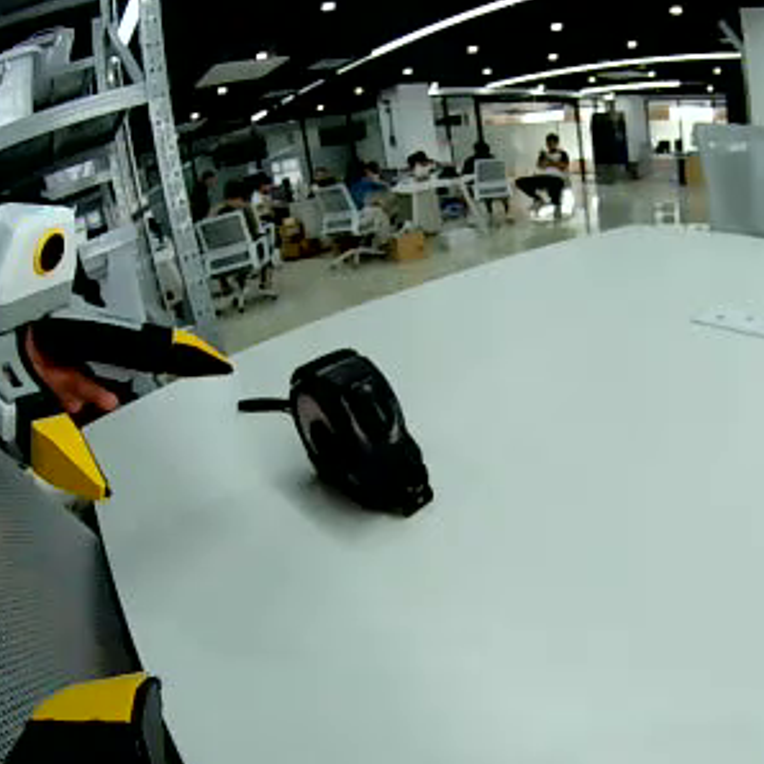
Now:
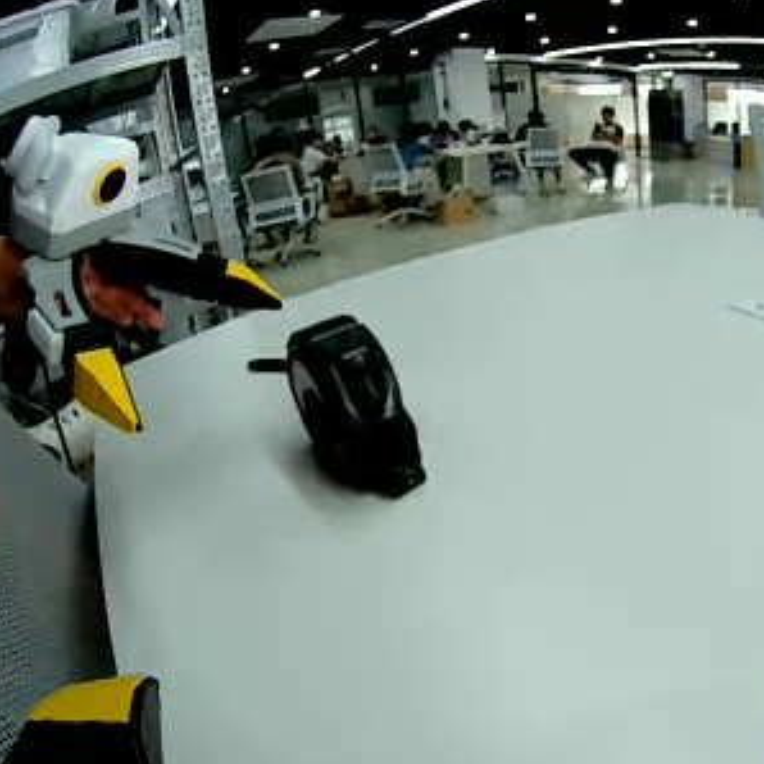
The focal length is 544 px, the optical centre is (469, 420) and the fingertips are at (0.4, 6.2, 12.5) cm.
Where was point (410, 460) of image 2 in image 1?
[418, 479]
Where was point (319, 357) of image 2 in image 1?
[327, 389]
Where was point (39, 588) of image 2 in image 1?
[60, 626]
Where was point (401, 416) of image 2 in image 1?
[405, 440]
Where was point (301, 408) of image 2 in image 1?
[306, 440]
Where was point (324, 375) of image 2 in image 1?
[334, 405]
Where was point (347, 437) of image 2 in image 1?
[358, 463]
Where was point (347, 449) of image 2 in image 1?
[358, 475]
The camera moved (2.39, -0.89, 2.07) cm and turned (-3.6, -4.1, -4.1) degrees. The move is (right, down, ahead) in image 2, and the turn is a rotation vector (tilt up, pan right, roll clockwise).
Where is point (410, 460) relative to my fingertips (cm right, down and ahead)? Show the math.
Match in image 1: (418, 479)
Lens distortion: small
With the camera's turn undone = (418, 479) rotated by (3.6, 4.1, 4.1) degrees = (454, 442)
Shift in x = 454 - 410 = 44 px
Pixels from centre = 454 - 469 = -15 px
Depth = (focal length * move right - pixels from centre * move ahead) / shift = (544 * 2.39 - (-15) * 2.07) / 44 = (1300.16 - (-31.05)) / 44 = 1331.21 / 44 = 30.3 cm
Right of the camera = (x - centre x) * depth / focal length = (410 - 469) * 30.3 / 544 = -3.3 cm
Down from the camera = (y - centre y) * depth / focal length = (460 - 420) * 30.3 / 544 = 2.2 cm
From the fingertips = (right, down, depth) - fingertips = (-3.3, 2.2, 30.3) - (0.4, 6.2, 12.5) = (-3.7, -4.0, 17.8) cm
Between the fingers? no
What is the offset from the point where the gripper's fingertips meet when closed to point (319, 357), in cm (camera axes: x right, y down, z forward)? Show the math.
Match in image 1: (327, 389)
Lens distortion: small
With the camera's turn undone = (327, 389) rotated by (3.6, 4.1, 4.1) degrees = (371, 347)
Shift in x = 371 - 319 = 52 px
Pixels from centre = 371 - 469 = -98 px
Depth = (focal length * move right - pixels from centre * move ahead) / shift = (544 * 2.39 - (-98) * 2.07) / 52 = (1300.16 - (-202.86)) / 52 = 1503.02 / 52 = 28.9 cm
Right of the camera ≈ -8.2 cm
Down from the camera ≈ -3.4 cm
From the fingertips = (right, down, depth) - fingertips = (-8.2, -3.4, 28.9) - (0.4, 6.2, 12.5) = (-8.6, -9.6, 16.4) cm
Between the fingers? no
